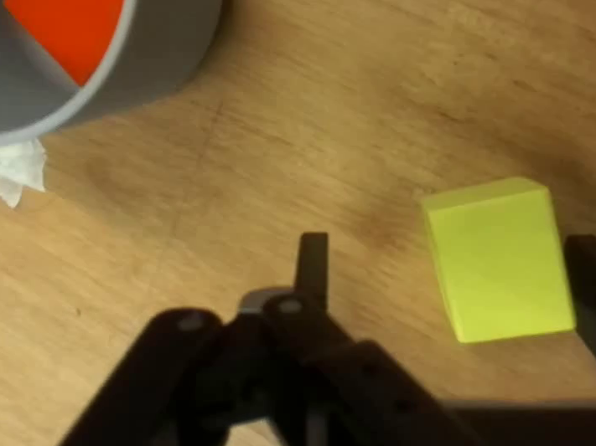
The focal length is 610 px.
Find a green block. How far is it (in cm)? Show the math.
Position in the image: (492, 227)
Endpoints: (438, 275), (561, 249)
Span in pixels = sqrt((561 - 438)^2 + (275 - 249)^2) = 126 px
True span ≈ 2.9 cm
Distance = focal length * true span / span in pixels = 610 * 2.9 / 126 = 14.0 cm
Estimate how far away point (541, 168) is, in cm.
16.7
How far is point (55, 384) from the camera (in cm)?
22.0
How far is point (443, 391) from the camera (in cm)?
18.5
